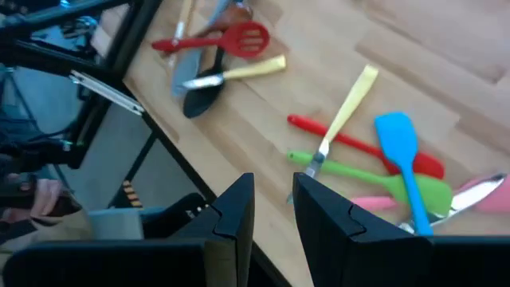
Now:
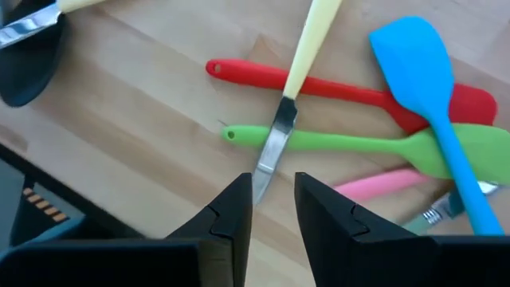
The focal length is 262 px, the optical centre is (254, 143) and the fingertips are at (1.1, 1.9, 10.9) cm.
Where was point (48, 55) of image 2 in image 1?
[211, 96]
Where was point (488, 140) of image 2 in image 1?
[436, 188]
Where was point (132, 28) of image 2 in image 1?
[255, 91]
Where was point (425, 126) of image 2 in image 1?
[399, 172]
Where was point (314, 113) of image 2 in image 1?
[339, 153]
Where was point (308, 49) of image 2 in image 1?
[341, 118]
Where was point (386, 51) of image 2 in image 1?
[383, 127]
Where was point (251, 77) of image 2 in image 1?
[309, 127]
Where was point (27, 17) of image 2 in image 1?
[206, 78]
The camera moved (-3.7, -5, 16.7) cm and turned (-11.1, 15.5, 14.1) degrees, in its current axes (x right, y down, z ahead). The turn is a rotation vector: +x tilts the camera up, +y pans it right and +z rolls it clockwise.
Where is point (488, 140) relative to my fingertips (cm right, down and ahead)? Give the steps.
Match in image 1: (436, 188)
Lens distortion: small
With the camera's turn undone = (436, 188) rotated by (11.1, -15.5, -14.1) degrees = (345, 103)
Shift in x = 345 - 488 = -143 px
Pixels from centre = 345 - 254 = 91 px
Depth = (focal length * move right - pixels from centre * move ahead) / shift = (262 * (-3.7) - 91 * 16.7) / (-143) = (-969.4 - 1519.7) / (-143) = -2489.1 / (-143) = 17.4 cm
Right of the camera ~ 15.7 cm
Down from the camera ~ -0.2 cm
Offset = (right, down, depth) - fingertips = (15.7, -0.2, 17.4) - (1.1, 1.9, 10.9) = (14.6, -2.1, 6.5) cm
Between the fingers? no
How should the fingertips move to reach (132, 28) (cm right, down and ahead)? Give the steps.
Match in image 1: (255, 91)
Lens distortion: small
With the camera's turn undone = (255, 91) rotated by (11.1, -15.5, -14.1) degrees = (160, 43)
Shift in x = 160 - 132 = 28 px
Pixels from centre = 160 - 254 = -94 px
Depth = (focal length * move right - pixels from centre * move ahead) / shift = (262 * (-3.7) - (-94) * 16.7) / 28 = (-969.4 - (-1569.8)) / 28 = 600.4 / 28 = 21.4 cm
Right of the camera ~ -10.1 cm
Down from the camera ~ -9.6 cm
Offset = (right, down, depth) - fingertips = (-10.1, -9.6, 21.4) - (1.1, 1.9, 10.9) = (-11.2, -11.5, 10.5) cm
Between the fingers? no
